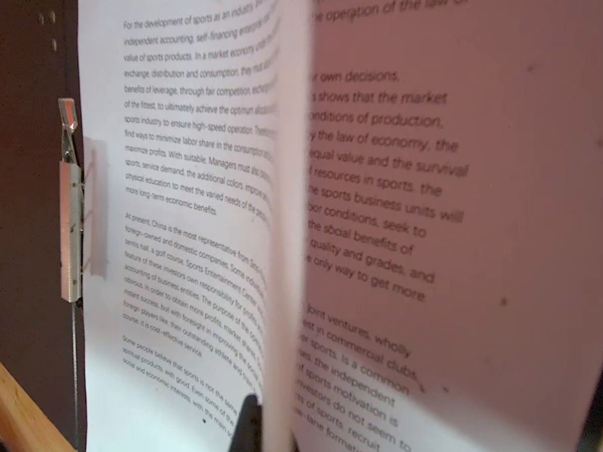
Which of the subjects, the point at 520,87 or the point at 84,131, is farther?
the point at 84,131

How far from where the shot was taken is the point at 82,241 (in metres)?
0.19

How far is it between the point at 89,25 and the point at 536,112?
7.76 inches

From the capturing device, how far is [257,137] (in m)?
0.12

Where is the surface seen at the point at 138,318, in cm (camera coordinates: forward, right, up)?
(17.6, -8.9, -4.6)

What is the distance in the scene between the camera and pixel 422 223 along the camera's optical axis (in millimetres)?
100

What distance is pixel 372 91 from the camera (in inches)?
4.01

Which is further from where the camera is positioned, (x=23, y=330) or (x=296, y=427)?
(x=23, y=330)

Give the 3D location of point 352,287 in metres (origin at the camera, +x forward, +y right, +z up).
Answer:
(0.113, 0.015, -0.018)

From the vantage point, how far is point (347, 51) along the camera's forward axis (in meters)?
0.10

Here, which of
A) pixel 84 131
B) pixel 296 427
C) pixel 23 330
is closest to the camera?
pixel 296 427

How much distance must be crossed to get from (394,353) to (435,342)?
0.042 feet

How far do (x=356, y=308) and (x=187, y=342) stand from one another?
3.59 inches

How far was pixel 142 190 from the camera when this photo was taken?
16.1cm

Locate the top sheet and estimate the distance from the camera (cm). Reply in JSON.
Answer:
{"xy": [189, 185], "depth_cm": 14.5}

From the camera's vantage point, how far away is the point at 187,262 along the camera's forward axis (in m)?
0.15

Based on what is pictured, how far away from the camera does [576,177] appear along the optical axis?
0.276 ft
